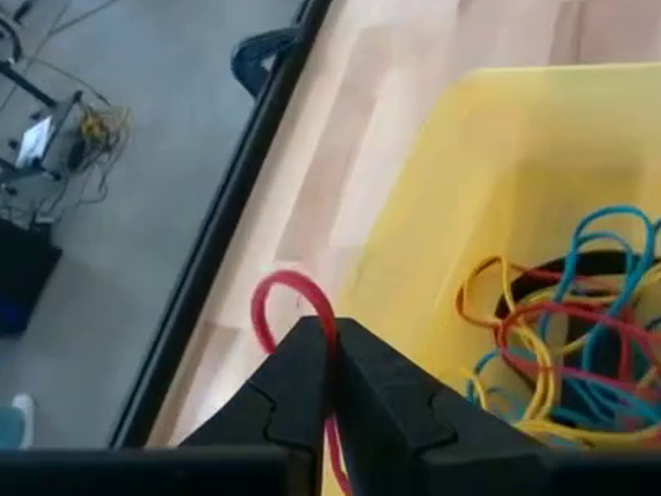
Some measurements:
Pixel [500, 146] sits 0.3 meters from the camera.
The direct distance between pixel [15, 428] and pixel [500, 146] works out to 2.2 meters.
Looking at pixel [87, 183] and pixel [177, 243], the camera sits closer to pixel [177, 243].
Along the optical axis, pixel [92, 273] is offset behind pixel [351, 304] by 2.0 meters.
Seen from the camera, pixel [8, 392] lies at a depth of 2.2 meters.
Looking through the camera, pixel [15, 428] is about 1.9 meters away.
